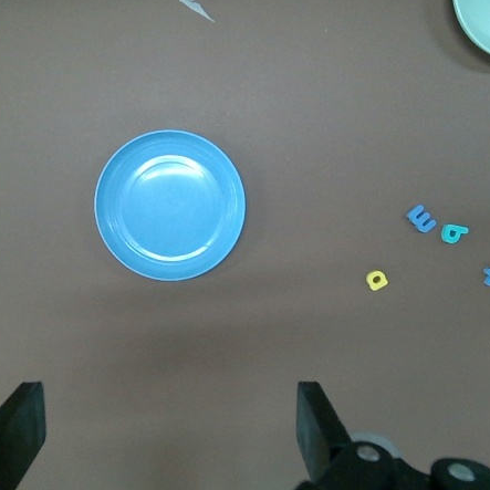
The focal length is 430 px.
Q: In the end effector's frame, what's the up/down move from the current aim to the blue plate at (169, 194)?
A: Approximately 7.3 centimetres up.
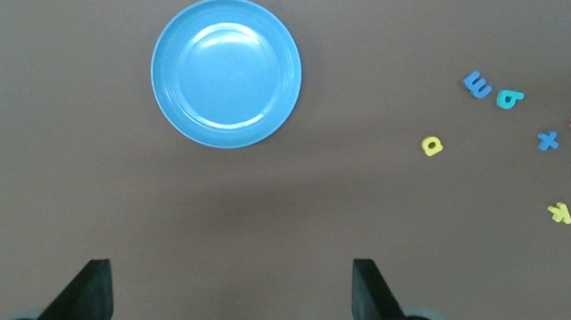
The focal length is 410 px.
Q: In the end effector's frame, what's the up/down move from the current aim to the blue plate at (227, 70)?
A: Approximately 8.7 centimetres up.
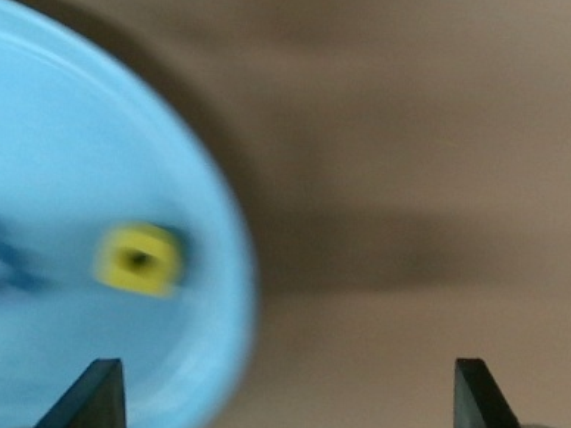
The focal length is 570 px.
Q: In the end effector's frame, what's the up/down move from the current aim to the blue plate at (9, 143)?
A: Approximately 6.5 centimetres up.
